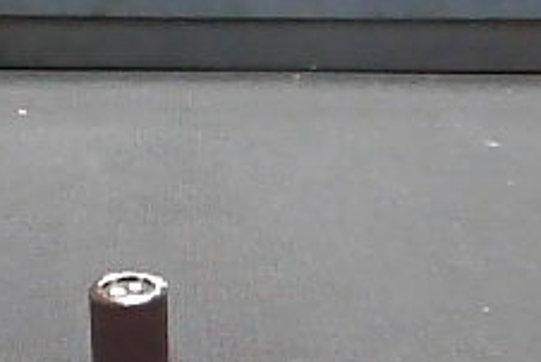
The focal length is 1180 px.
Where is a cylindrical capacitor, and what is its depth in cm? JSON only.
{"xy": [128, 334], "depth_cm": 43.0}
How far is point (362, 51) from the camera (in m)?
0.88
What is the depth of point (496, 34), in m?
0.87
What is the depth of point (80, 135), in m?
0.74
